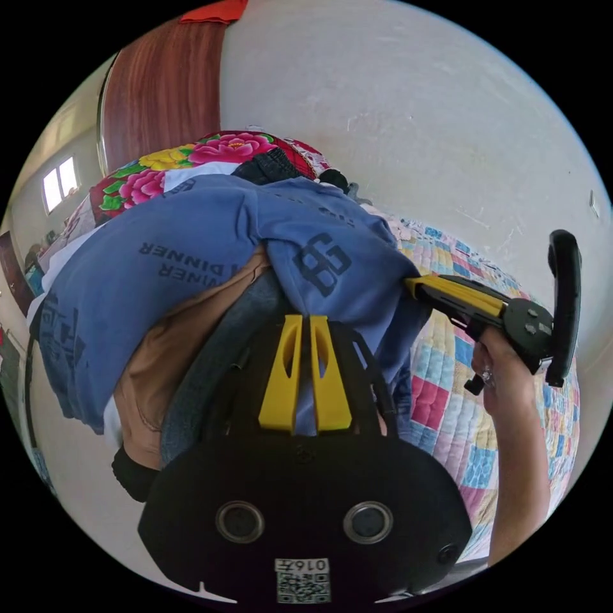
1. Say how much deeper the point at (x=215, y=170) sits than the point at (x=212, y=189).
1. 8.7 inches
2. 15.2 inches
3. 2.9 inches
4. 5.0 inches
4
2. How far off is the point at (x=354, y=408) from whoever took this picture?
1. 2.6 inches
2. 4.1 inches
1
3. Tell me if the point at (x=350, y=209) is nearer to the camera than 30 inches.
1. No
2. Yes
2
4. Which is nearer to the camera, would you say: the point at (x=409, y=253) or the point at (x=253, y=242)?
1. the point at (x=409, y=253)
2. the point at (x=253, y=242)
2
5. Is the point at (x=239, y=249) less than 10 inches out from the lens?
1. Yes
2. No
1
